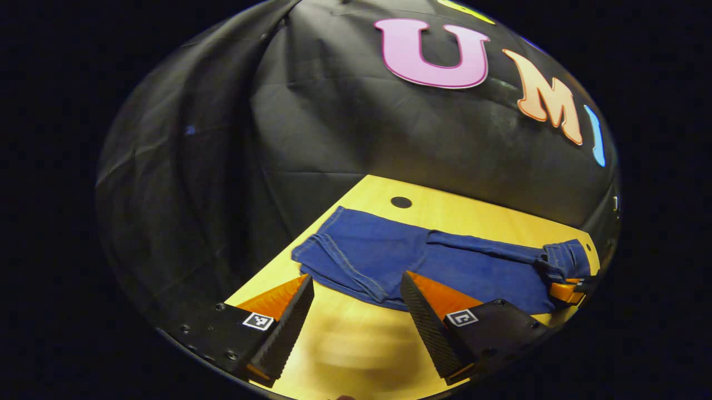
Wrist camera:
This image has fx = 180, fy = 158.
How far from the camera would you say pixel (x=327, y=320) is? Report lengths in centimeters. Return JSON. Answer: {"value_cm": 15.8}
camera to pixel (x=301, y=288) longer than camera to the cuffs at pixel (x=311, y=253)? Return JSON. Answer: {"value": false}
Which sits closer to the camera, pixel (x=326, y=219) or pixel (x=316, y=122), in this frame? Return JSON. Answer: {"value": "pixel (x=326, y=219)"}
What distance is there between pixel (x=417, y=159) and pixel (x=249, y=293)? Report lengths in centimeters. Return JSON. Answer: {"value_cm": 50.4}
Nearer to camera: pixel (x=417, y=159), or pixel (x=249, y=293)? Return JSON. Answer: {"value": "pixel (x=249, y=293)"}
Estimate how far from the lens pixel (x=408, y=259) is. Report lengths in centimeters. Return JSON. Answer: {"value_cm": 24.1}
